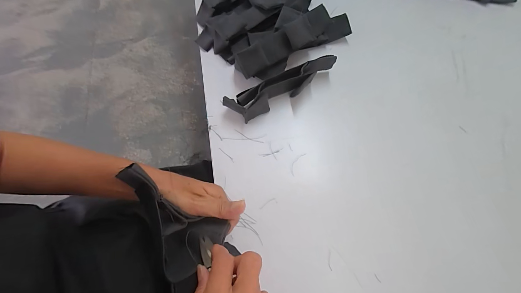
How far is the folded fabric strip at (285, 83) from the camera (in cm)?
39.0
